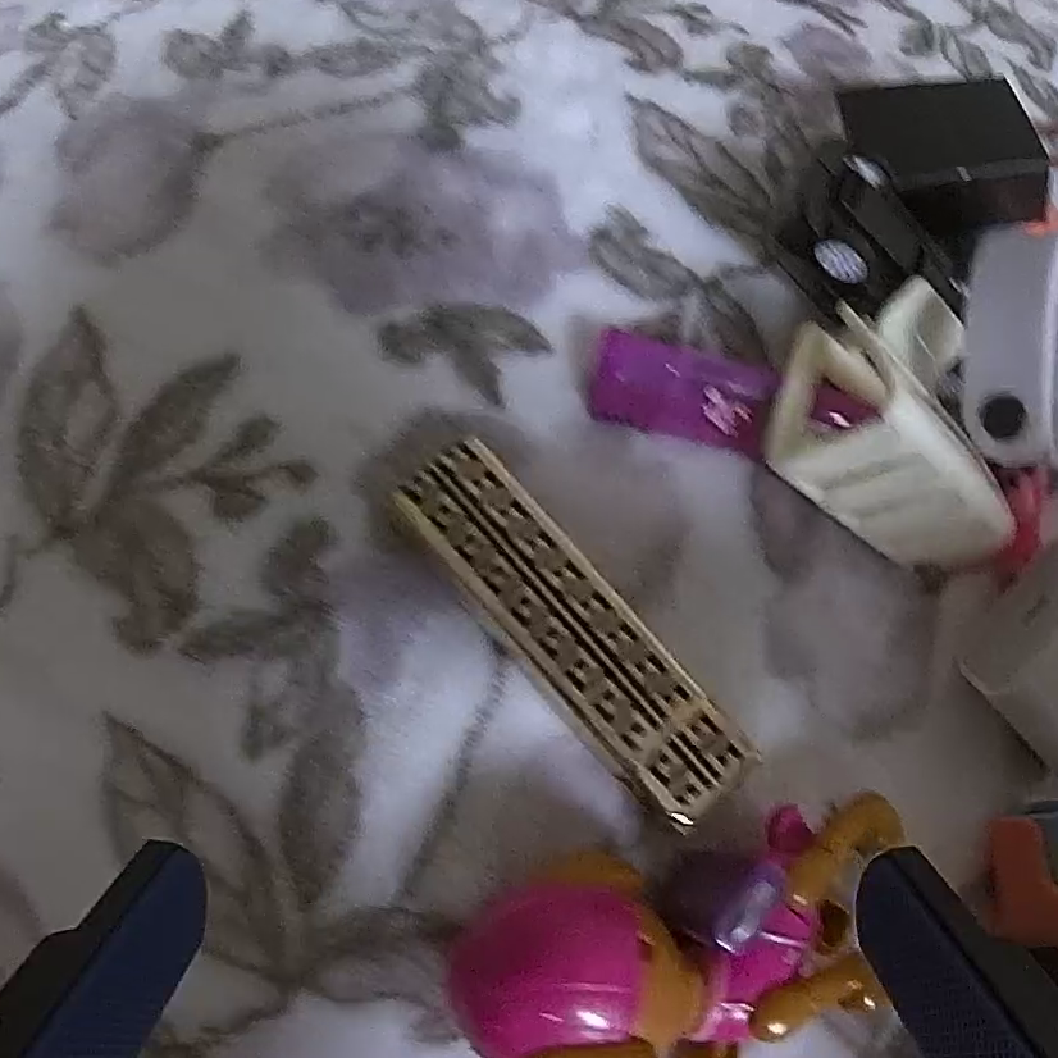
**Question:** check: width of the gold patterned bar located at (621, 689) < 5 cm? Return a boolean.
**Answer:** true

